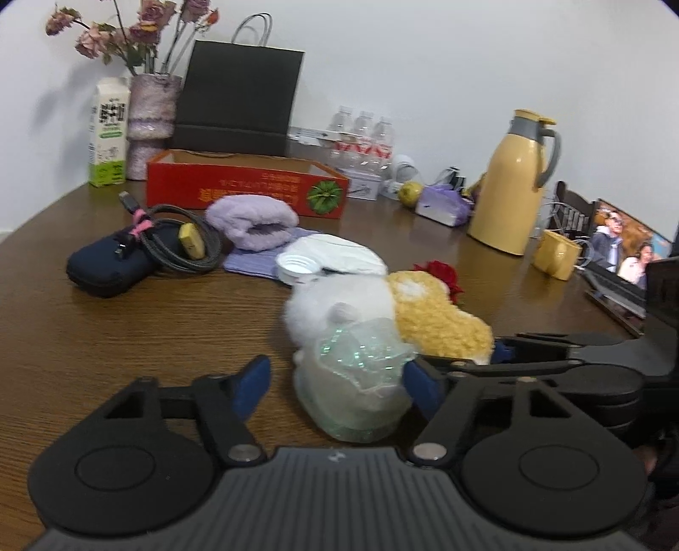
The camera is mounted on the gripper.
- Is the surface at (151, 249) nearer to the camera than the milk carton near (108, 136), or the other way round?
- the surface at (151, 249)
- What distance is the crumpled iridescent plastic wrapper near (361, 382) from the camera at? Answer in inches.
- around 5.2 in
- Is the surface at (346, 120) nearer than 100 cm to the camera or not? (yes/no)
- yes
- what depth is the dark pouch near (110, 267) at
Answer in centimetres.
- around 20.4 cm
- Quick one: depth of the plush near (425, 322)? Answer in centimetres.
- around 18.1 cm
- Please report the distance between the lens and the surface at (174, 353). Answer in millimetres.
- around 179 mm
